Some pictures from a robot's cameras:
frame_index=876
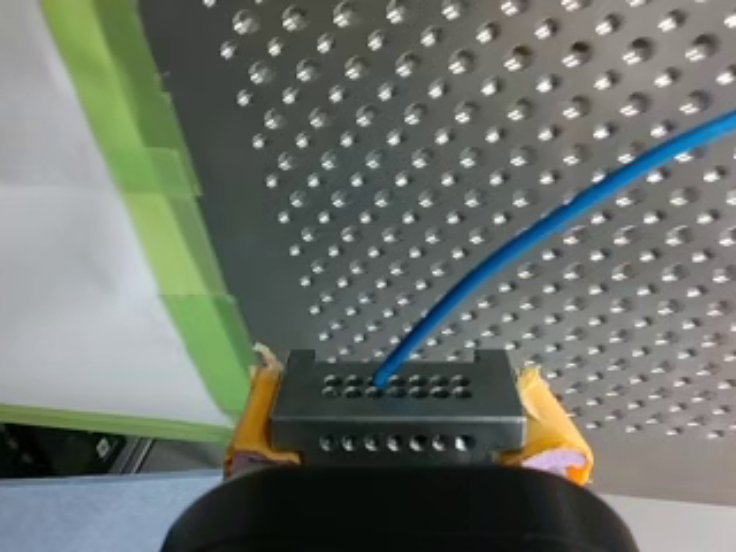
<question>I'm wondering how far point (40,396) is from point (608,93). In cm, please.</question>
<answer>43.4 centimetres</answer>
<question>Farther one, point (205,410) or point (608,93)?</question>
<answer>point (205,410)</answer>
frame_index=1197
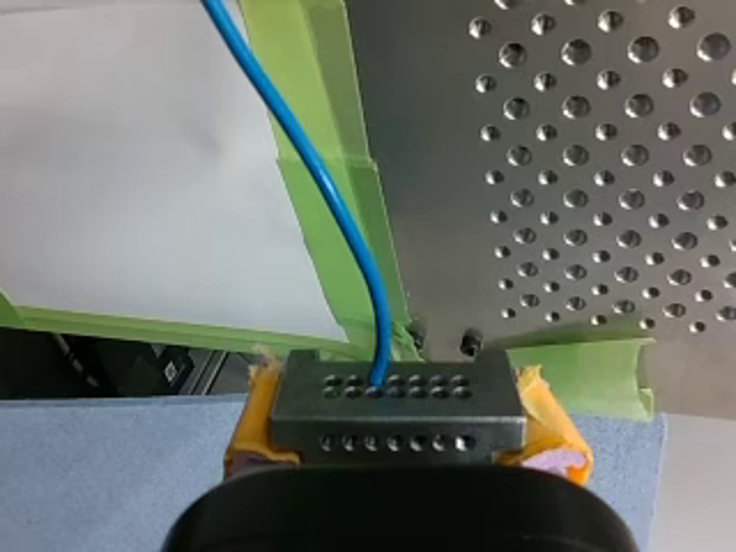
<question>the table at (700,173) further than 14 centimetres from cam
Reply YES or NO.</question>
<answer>YES</answer>
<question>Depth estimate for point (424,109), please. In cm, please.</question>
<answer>25.6 centimetres</answer>
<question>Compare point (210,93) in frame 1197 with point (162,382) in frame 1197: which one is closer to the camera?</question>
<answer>point (210,93) in frame 1197</answer>
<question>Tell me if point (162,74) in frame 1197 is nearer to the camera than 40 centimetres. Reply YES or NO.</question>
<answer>YES</answer>
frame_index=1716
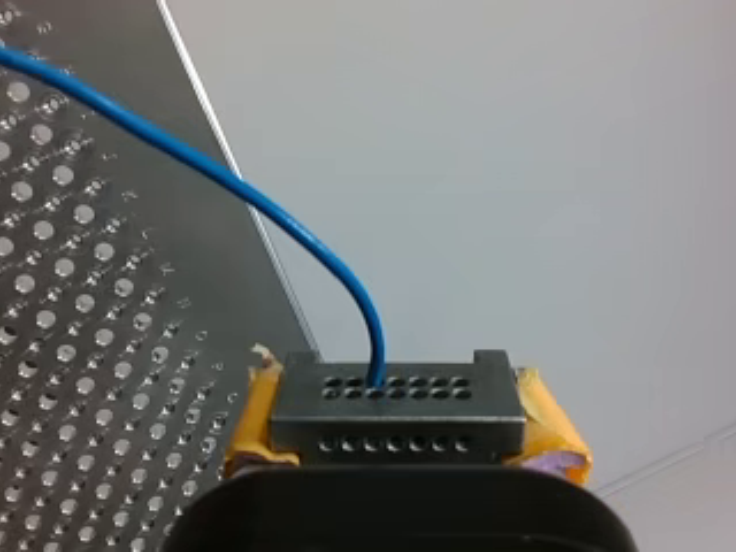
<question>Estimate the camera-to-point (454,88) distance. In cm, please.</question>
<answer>93.6 centimetres</answer>
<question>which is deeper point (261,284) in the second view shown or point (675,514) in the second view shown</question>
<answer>point (675,514) in the second view shown</answer>
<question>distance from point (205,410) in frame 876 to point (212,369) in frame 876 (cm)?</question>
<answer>5.1 centimetres</answer>
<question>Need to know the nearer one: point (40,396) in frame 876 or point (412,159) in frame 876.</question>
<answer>point (412,159) in frame 876</answer>
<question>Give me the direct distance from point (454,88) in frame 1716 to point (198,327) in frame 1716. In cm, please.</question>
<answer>66.9 centimetres</answer>
